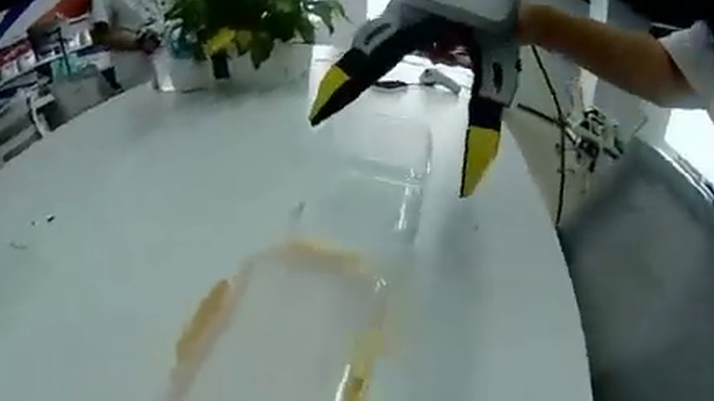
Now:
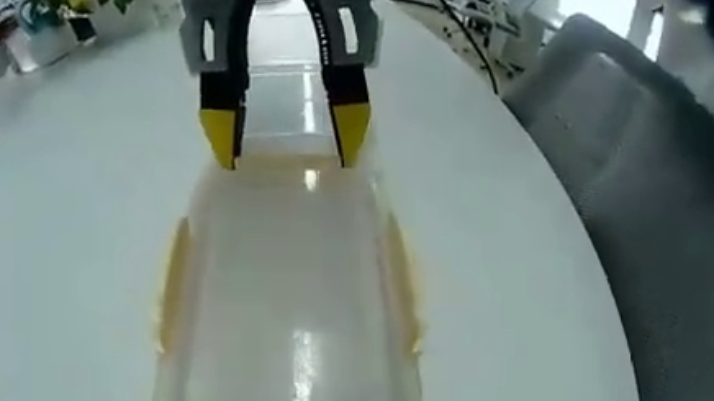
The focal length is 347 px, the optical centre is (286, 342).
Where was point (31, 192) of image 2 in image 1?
[135, 208]
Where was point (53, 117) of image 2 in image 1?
[170, 148]
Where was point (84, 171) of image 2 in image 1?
[180, 207]
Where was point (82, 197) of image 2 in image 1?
[172, 228]
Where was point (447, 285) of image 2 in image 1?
[416, 373]
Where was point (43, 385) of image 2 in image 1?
[96, 350]
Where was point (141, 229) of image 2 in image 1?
[205, 268]
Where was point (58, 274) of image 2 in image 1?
[135, 279]
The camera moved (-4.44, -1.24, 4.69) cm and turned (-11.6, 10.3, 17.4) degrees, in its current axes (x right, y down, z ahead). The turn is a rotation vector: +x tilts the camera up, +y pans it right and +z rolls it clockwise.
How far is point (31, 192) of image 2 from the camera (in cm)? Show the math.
Same point in image 1: (135, 208)
Lens distortion: too large to triangulate
Depth ~ 22.0 cm
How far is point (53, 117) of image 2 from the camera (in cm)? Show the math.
Same point in image 1: (170, 148)
Lens distortion: too large to triangulate
Depth ~ 28.7 cm
